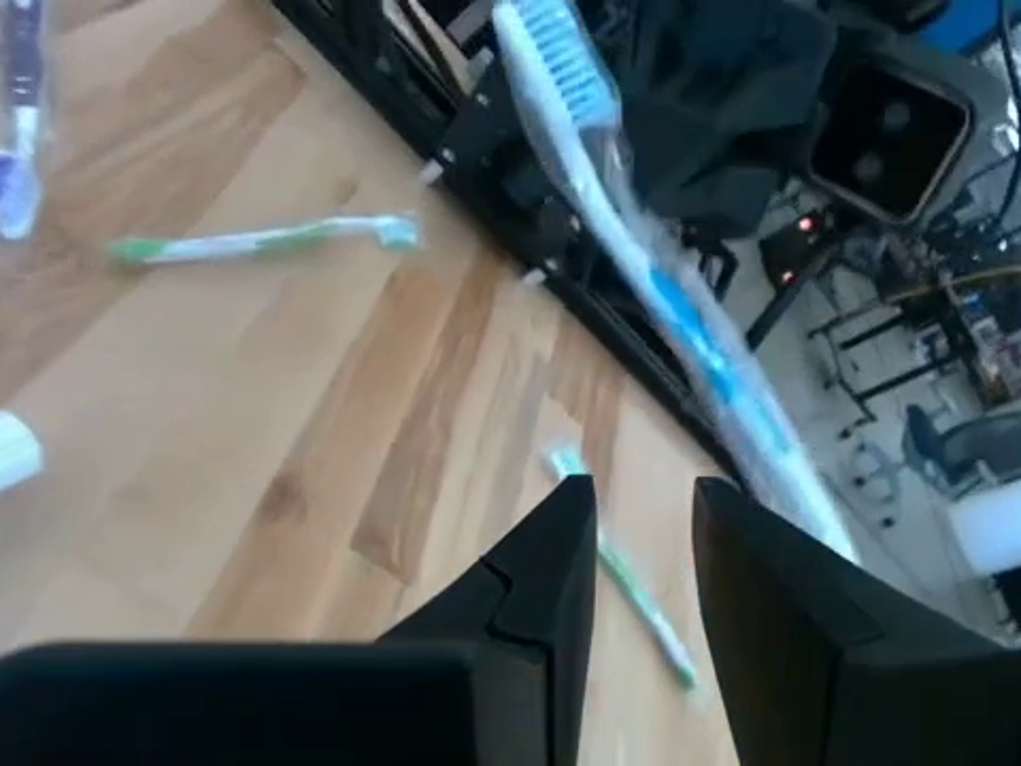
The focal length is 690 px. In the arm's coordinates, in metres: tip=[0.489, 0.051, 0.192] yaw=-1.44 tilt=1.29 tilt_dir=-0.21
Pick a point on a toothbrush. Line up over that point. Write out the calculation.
Toothbrush: at (566, 96)
Where the gripper would land: (99, 756)
Gap right in the picture ~ -0.031 m, ignoring height (the point only appears right of the landing spot because of the viewpoint)
Gap up in the picture ~ 0.086 m
Picture right, in the arm's axes = (cos(yaw), sin(yaw)) = (cos(-1.44), sin(-1.44)) = (0.130, -0.991)
Picture up, in the arm's axes = (-sin(yaw), cos(yaw)) = (0.991, 0.130)
Move = gap right * picture right + gap up * picture up = -0.031 * (0.130, -0.991) + 0.086 * (0.991, 0.130) = (0.081, 0.042) m
New position = tip + move = (0.489, 0.051) + (0.081, 0.042) = (0.570, 0.093) m
Length of the move = sqrt(0.081**2 + 0.042**2) = 0.091 m
Lined up to begin with (within 0.02 m)? 0.091 >= 0.02, so no
